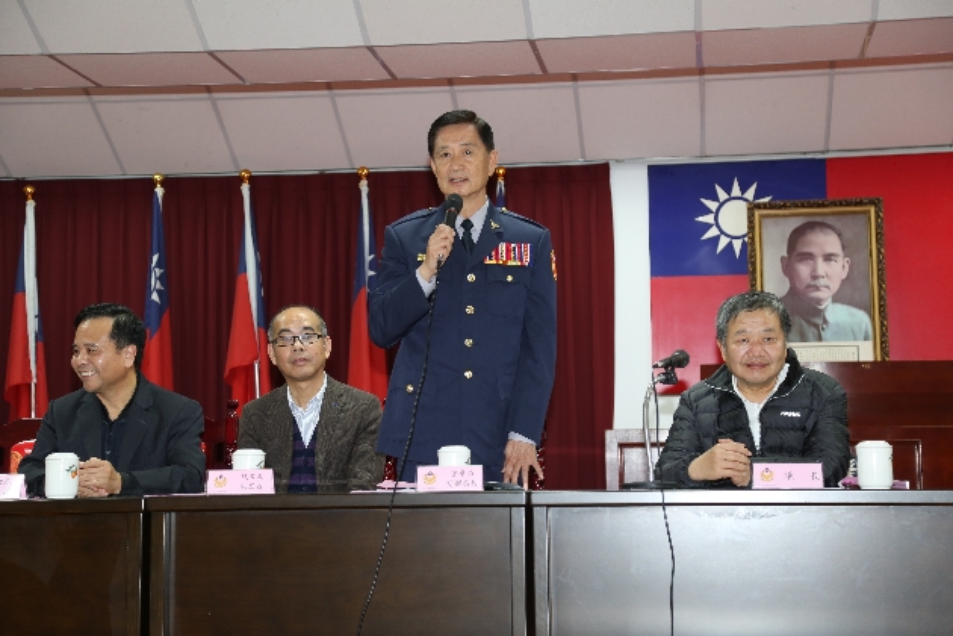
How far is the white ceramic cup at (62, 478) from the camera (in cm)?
224.4
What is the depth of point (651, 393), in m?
2.555
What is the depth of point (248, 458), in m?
2.276
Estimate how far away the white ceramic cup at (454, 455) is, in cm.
213.9
